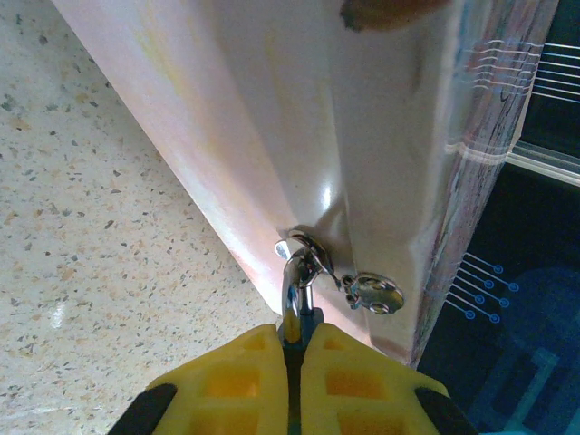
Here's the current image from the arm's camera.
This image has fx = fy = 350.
Input: Which of these two is further from the camera: point (x=318, y=265), point (x=76, y=112)?
[a] point (x=318, y=265)
[b] point (x=76, y=112)
Output: [b]
Input: Which of these two is further from the camera: point (x=227, y=145), point (x=106, y=130)?
[a] point (x=106, y=130)
[b] point (x=227, y=145)
Output: [a]
Input: Which of these two is further from the camera: point (x=466, y=329), point (x=383, y=284)?
[a] point (x=383, y=284)
[b] point (x=466, y=329)
Output: [b]
Input: Tell me if point (x=297, y=115) is nearer to the camera than 5 inches.
[a] No
[b] Yes
Output: [b]
